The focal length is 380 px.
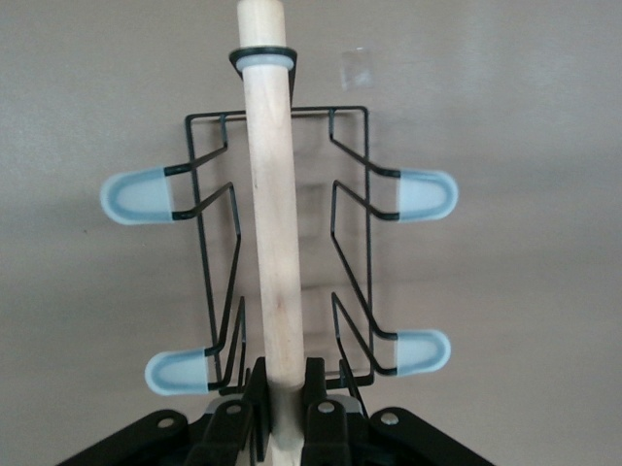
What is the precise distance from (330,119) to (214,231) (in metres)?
0.13

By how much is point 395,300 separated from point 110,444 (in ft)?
0.87

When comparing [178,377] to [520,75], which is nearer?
[178,377]

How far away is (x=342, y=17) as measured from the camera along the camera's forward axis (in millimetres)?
278

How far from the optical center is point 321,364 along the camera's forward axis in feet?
0.51

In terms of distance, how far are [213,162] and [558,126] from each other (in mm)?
281

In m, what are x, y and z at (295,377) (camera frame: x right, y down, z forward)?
(-0.006, 0.046, 0.123)

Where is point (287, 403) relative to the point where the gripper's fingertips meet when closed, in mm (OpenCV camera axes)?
(1, -5, -35)

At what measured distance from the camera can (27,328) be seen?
32.0cm

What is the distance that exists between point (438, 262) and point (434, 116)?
122 mm

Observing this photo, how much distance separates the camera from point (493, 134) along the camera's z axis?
11.96 inches

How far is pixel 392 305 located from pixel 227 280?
0.475 feet

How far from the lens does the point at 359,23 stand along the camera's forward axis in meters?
0.28

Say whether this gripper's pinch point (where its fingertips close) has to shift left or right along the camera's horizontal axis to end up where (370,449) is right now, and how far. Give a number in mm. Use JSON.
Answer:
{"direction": "right", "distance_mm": 26}

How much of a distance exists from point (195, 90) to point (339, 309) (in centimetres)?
21.2

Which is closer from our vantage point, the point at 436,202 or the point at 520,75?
the point at 436,202

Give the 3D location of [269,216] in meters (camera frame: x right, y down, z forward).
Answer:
(-0.012, -0.006, 0.106)

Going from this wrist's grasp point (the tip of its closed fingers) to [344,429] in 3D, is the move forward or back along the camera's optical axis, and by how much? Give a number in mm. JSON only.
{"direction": "back", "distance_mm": 58}

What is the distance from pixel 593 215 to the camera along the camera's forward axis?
0.32 metres

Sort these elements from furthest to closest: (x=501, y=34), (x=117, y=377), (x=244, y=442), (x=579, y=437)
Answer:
(x=579, y=437) > (x=117, y=377) > (x=501, y=34) > (x=244, y=442)

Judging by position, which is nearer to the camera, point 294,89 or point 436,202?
point 436,202

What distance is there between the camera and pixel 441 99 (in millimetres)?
295

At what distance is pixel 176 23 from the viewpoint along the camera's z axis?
273 mm

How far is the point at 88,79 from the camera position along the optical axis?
0.28m

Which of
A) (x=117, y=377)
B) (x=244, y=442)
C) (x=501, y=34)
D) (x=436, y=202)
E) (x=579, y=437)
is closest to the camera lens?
(x=244, y=442)

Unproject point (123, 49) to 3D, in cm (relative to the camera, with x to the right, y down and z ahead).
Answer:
(-14.0, -13.8, 27.5)

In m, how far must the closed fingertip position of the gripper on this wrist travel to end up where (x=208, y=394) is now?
0.21
